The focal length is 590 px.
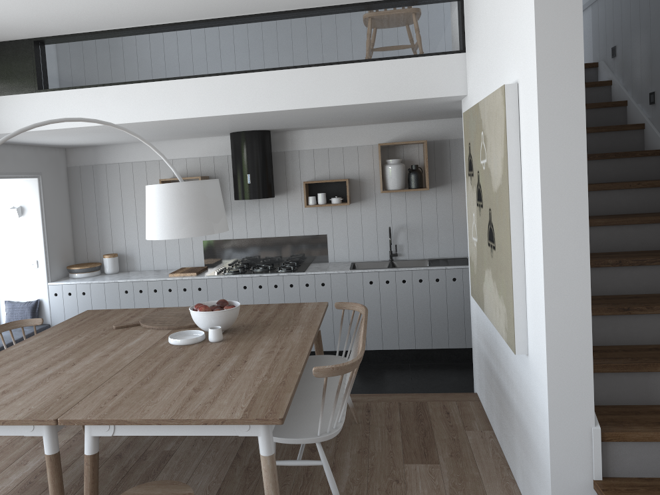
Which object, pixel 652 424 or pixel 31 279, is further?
pixel 31 279

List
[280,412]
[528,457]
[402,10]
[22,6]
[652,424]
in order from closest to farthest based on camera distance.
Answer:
[280,412] < [652,424] < [528,457] < [22,6] < [402,10]

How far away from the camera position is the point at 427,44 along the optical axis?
409cm

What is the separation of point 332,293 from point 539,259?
333 cm

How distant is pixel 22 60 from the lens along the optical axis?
4.26 metres

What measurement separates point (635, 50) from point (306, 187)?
3.05 metres

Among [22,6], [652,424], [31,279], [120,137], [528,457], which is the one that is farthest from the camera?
[31,279]

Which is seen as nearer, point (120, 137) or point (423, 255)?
point (120, 137)

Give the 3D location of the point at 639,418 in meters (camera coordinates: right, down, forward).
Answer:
(1.30, 0.71, 2.60)

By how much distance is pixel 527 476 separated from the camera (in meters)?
2.93

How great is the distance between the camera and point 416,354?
5666mm

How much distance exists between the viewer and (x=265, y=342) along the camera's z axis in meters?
3.32

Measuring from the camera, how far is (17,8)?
11.6ft

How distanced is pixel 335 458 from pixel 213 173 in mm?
3553

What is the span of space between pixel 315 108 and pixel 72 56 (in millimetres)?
1920

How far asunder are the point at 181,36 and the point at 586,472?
3.69 meters

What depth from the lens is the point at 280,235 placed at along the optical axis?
20.4 feet

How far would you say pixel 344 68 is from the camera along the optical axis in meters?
4.08

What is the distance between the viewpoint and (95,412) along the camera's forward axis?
2.43m

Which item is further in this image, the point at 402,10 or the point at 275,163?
the point at 275,163

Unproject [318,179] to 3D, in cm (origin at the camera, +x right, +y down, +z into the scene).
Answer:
(-12, -71, 609)

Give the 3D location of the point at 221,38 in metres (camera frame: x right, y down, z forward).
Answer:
(-0.80, -1.53, 4.20)

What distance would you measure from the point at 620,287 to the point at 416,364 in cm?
263
